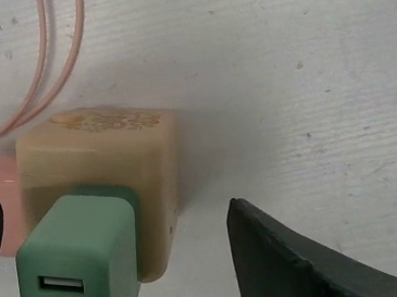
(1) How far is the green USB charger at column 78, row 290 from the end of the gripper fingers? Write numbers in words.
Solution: Four centimetres.
